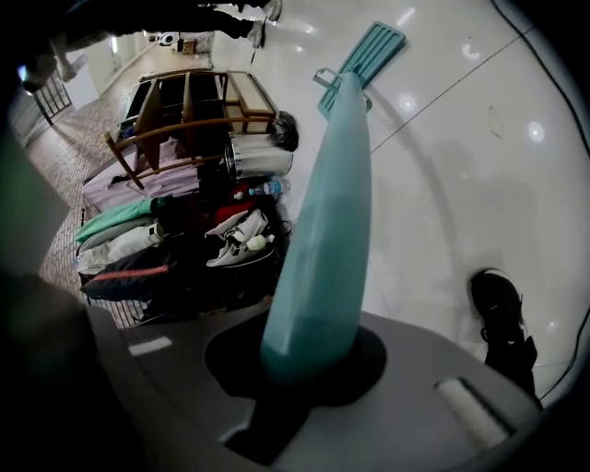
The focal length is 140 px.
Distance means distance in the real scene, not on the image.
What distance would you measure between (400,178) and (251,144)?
56.9 centimetres

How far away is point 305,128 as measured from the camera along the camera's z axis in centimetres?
49.1

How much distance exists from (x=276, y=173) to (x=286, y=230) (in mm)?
320

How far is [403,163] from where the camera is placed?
270 mm

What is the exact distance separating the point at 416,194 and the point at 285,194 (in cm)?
63.5

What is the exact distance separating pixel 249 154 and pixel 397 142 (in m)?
0.537

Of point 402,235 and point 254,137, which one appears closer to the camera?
point 402,235

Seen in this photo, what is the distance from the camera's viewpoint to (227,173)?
78.5 cm

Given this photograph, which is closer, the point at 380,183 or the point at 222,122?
the point at 380,183

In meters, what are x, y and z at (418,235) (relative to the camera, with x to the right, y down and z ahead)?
(0.314, 0.008, 0.287)

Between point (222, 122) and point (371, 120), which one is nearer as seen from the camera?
point (371, 120)

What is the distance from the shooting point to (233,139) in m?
0.496

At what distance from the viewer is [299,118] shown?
49.5 cm

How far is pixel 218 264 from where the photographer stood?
1.997 feet

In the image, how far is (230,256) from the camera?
2.092 ft

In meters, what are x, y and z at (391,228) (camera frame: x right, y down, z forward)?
(0.271, -0.012, 0.351)

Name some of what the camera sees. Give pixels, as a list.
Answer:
- teal sleeve (323, 241)
- wooden rack (185, 112)

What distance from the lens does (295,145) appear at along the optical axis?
1.816 ft
